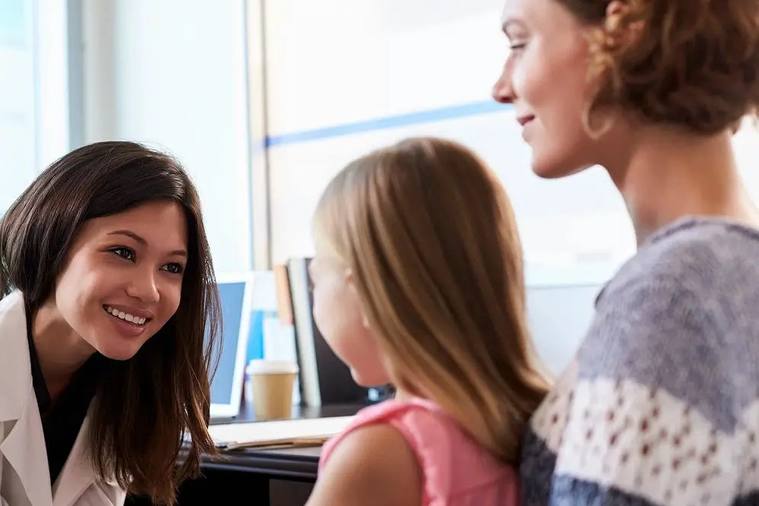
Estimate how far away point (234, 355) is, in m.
2.24
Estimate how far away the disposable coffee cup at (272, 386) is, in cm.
205.9
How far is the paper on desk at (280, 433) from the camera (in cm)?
168.8
